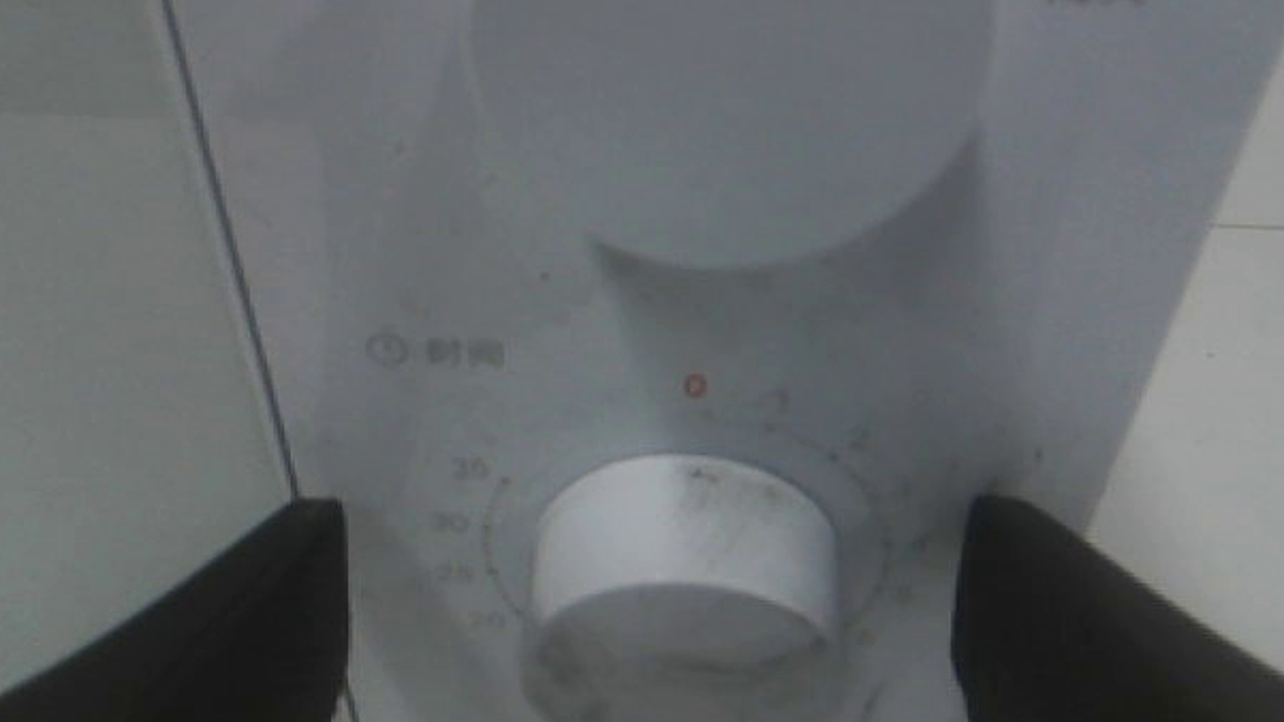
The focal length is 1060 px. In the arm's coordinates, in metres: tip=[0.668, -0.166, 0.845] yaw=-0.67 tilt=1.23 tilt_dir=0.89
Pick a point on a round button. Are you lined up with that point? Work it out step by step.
Round button: at (729, 48)
Where the gripper would land, going straight down: (658, 573)
Offset right in the image ~ 0.001 m
Offset up in the image ~ -0.004 m
Image right, in the arm's axes = (cos(yaw), sin(yaw)) = (cos(-0.67), sin(-0.67)) = (0.784, -0.621)
Image up, in the arm's axes = (-sin(yaw), cos(yaw)) = (0.621, 0.784)
Move = offset right * image right + offset up * image up = 0.001 * (0.784, -0.621) + (-0.004) * (0.621, 0.784) = (-0.002, -0.004) m
New position = tip + move = (0.668, -0.166) + (-0.002, -0.004) = (0.666, -0.170) m
Length of the move = sqrt((-0.002)**2 + (-0.004)**2) = 0.004 m
Lined up (within 0.02 m)? 0.004 < 0.02, so yes
